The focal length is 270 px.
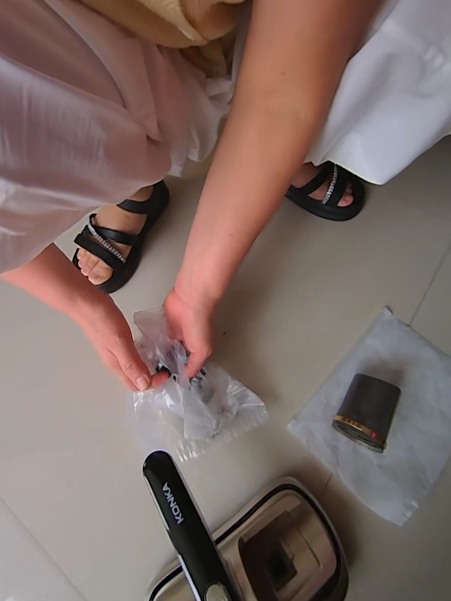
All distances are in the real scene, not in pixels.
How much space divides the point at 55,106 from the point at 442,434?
21.30 inches

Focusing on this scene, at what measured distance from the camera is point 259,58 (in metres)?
0.202

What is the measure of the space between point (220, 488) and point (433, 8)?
1.634 ft

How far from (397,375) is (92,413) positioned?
47.6cm

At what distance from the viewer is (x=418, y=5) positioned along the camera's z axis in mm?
170

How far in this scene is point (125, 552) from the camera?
0.347 m

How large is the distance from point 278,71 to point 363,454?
44.9 cm

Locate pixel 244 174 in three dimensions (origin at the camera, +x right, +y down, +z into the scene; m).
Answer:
(0.018, -0.116, 0.252)

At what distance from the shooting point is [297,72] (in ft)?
0.654

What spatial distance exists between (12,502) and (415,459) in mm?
545

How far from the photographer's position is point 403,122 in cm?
23.3

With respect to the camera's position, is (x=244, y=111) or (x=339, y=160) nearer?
(x=244, y=111)

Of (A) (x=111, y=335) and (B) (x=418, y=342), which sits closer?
(A) (x=111, y=335)

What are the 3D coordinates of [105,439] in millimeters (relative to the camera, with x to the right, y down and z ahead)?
(-184, 212, 420)

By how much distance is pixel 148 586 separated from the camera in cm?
32.5

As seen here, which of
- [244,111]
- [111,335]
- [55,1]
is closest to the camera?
[55,1]

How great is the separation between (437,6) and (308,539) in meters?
0.476

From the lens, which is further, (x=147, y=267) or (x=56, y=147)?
(x=147, y=267)

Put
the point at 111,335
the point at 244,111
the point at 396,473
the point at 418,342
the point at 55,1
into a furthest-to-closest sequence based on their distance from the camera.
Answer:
the point at 418,342 → the point at 396,473 → the point at 111,335 → the point at 244,111 → the point at 55,1

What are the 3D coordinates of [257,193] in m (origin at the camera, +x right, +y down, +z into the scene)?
(0.030, -0.100, 0.257)

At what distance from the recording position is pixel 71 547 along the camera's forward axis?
34.7 centimetres

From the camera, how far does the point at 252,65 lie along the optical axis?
21.1 cm

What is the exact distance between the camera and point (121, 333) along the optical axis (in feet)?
0.950
